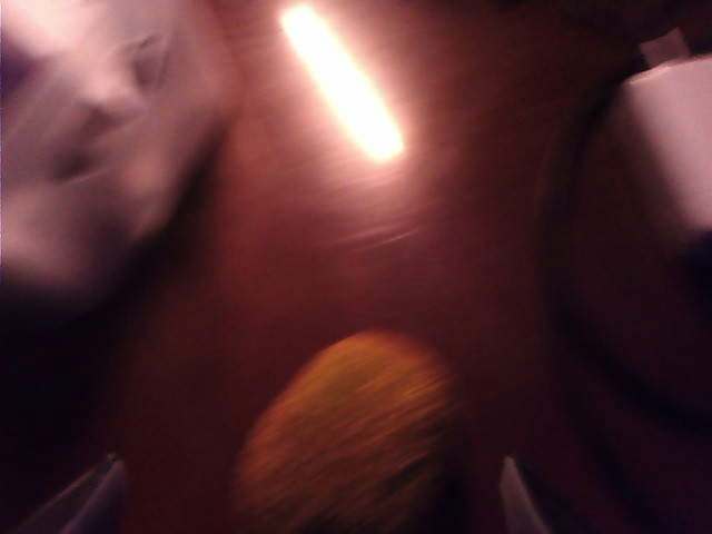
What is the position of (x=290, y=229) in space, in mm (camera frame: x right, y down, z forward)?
(-32, -16, 223)

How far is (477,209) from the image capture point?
8.60 inches

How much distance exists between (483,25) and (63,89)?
0.199 meters

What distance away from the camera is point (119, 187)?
0.196m

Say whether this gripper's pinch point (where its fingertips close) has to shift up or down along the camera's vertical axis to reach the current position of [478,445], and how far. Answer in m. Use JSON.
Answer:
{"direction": "down", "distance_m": 0.026}

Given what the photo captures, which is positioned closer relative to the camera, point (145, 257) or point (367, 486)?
point (367, 486)

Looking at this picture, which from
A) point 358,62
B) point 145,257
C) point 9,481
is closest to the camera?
point 9,481

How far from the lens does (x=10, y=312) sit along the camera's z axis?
194 millimetres

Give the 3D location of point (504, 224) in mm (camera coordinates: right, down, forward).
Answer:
(60, -17, 214)

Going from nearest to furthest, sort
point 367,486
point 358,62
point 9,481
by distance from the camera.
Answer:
point 367,486
point 9,481
point 358,62

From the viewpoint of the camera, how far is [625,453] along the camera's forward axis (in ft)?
0.568

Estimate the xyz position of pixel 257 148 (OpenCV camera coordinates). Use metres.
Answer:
(-0.051, -0.056, 0.244)

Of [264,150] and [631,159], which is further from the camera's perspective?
[264,150]

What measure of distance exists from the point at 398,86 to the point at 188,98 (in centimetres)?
10.0

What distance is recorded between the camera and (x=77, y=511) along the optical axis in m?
0.078

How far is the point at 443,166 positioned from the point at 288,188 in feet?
0.234

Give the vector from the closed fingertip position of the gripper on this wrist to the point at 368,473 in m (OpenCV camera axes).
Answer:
(0.011, 0.018, 0.038)

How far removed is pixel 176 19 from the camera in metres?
0.203

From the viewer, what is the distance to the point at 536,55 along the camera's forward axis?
25.1 centimetres

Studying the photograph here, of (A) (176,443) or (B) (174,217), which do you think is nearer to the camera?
(A) (176,443)

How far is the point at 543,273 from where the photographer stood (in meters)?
0.203

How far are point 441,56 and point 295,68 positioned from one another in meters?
0.075

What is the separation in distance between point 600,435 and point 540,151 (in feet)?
0.398

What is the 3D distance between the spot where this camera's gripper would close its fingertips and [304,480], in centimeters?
4.5

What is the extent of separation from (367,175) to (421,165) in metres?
0.025

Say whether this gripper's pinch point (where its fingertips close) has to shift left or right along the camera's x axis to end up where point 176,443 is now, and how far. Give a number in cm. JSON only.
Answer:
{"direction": "left", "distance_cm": 6.0}

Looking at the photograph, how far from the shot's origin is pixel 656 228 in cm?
20.1
